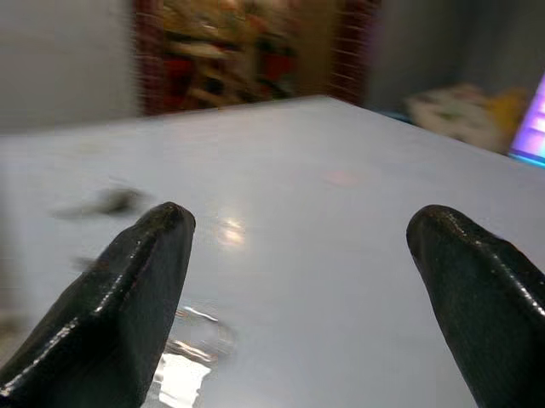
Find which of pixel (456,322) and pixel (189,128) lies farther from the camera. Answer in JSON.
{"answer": "pixel (189,128)"}
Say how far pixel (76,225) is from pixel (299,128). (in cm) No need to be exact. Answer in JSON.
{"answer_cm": 56}
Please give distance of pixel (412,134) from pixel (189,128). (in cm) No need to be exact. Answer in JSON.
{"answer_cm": 53}
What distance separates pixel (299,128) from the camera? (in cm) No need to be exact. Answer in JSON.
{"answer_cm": 81}
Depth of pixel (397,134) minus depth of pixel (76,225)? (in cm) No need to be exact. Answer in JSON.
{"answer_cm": 48}
